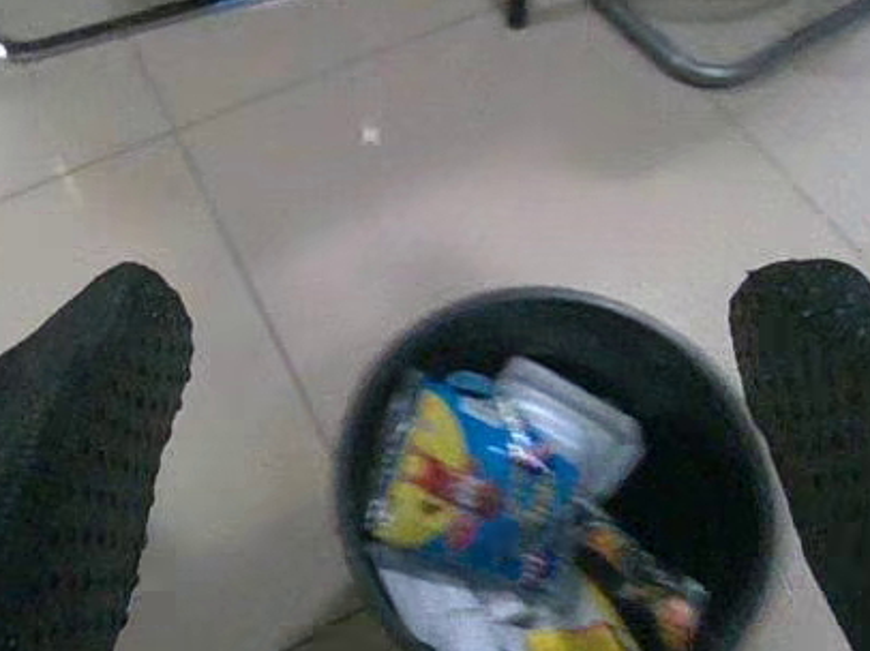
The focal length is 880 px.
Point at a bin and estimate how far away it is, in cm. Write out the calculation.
Location: (376, 431)
Opposite edges: (337, 507), (768, 507)
Span in the image = 768 − 337 = 431 px
Real span ≈ 23.7 cm
Depth = focal length × real span / span in the image = 880 × 23.7 / 431 = 48.4 cm
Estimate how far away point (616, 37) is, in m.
1.01
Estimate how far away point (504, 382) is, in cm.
58.6
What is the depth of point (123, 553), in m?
0.08
